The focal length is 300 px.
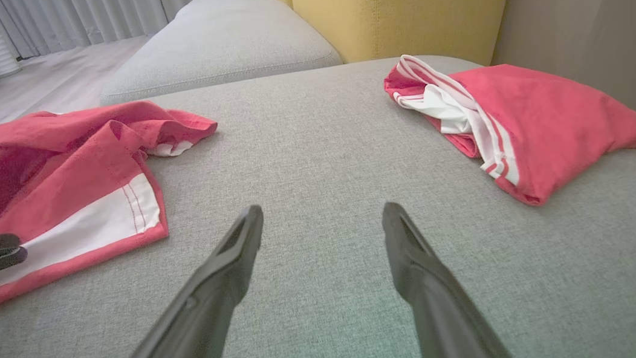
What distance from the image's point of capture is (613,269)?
0.552 ft

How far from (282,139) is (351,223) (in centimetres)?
11.8

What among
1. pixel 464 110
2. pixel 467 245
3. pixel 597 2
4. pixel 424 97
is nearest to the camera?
pixel 467 245

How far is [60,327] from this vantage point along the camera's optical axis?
16.1 cm

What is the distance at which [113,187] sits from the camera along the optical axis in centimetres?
21.3

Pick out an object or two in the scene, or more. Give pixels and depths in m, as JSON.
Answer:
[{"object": "garment", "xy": [51, 166], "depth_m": 0.221}]

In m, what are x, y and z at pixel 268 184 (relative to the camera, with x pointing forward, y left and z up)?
(0.234, 0.039, -0.005)

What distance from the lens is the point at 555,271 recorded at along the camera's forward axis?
170 millimetres

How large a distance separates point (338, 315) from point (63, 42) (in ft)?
14.524

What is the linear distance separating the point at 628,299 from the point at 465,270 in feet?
0.290

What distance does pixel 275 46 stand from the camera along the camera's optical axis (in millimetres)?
705

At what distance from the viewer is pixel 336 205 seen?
0.214 m

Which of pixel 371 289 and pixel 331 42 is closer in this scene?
pixel 371 289

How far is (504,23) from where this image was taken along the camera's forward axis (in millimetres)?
639

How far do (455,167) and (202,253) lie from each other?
198mm

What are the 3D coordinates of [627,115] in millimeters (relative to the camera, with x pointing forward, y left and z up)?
(250, -270, 55)

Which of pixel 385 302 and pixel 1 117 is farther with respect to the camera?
pixel 1 117

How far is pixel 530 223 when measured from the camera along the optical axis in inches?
7.69
